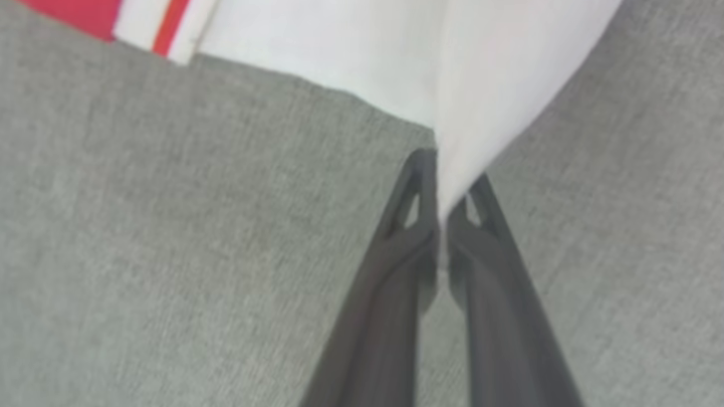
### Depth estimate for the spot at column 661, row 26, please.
The depth is 9.7 cm.

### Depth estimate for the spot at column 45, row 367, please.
The depth is 19.1 cm.

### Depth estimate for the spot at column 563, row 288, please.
The depth is 12.9 cm.

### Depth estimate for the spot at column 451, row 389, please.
The depth is 15.0 cm.

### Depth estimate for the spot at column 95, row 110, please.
The depth is 14.4 cm.

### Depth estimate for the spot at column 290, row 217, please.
The depth is 14.0 cm.

